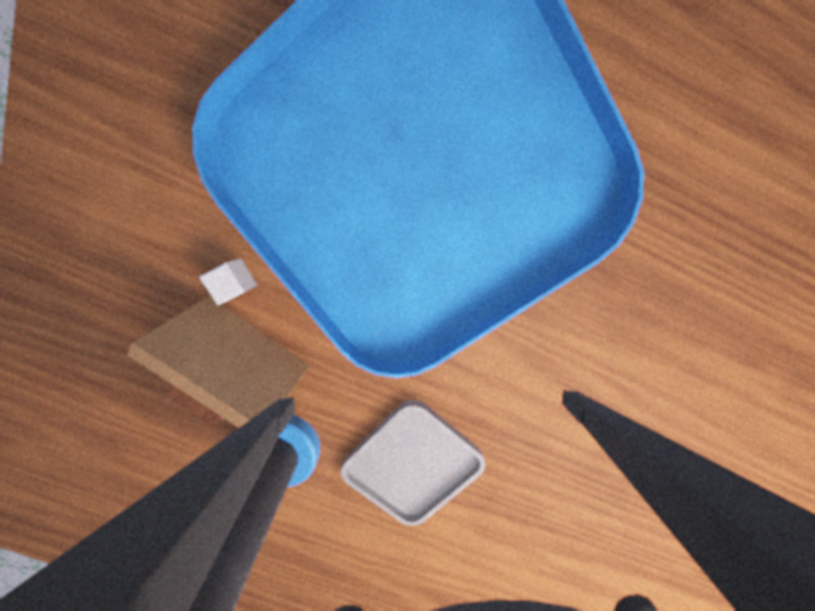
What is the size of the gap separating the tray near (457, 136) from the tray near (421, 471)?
~1.7 in
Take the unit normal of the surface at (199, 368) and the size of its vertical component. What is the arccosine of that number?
~75 degrees
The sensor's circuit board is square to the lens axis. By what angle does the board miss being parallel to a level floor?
~16 degrees
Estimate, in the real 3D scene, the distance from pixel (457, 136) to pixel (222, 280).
~9.7 in
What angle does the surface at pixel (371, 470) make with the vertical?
~90 degrees
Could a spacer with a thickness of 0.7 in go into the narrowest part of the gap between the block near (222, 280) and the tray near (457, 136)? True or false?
true
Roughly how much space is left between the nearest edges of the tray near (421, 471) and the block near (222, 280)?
~7.7 in
